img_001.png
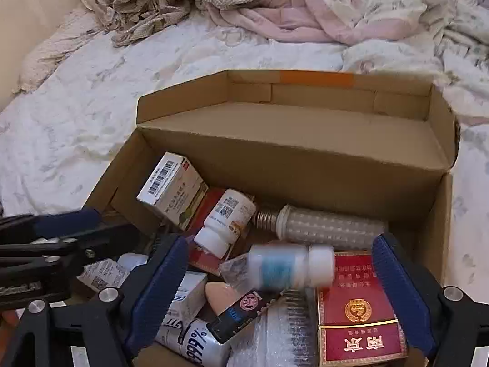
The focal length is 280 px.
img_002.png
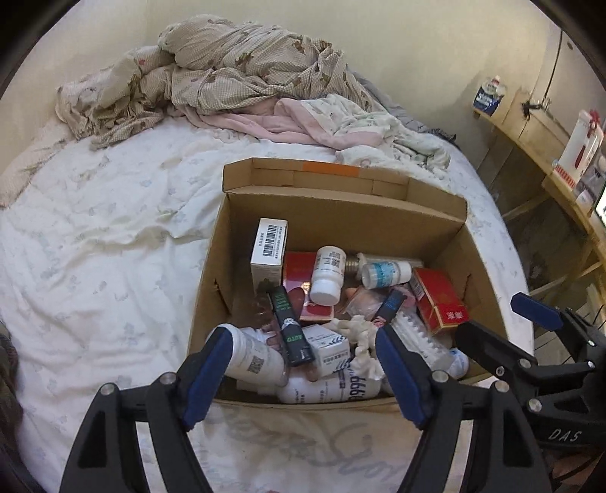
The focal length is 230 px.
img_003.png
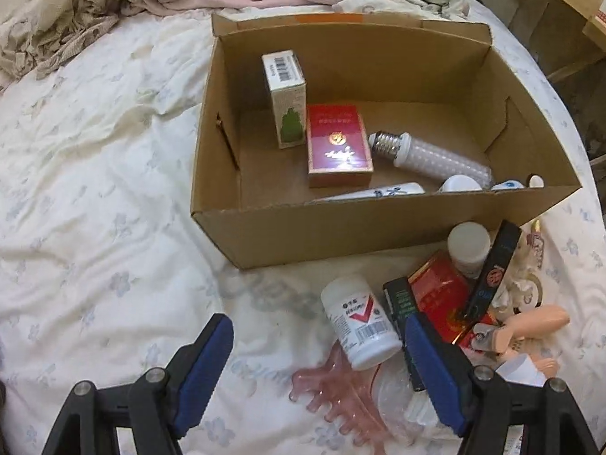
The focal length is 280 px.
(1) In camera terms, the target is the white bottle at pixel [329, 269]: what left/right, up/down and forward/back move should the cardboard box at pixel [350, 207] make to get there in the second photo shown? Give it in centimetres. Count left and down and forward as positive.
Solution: (+2.2, +6.0, +0.1)
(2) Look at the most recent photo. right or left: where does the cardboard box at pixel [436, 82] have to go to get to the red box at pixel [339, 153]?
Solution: left
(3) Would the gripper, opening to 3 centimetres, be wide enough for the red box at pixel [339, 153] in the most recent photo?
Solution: no
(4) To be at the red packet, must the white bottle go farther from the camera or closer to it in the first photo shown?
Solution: closer
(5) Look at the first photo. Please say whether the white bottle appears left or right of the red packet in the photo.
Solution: left
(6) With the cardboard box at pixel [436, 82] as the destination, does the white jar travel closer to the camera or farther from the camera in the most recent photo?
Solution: farther
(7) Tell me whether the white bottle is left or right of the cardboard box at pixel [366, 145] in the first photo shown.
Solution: left
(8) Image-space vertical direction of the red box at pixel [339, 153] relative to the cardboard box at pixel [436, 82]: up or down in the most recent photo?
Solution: down
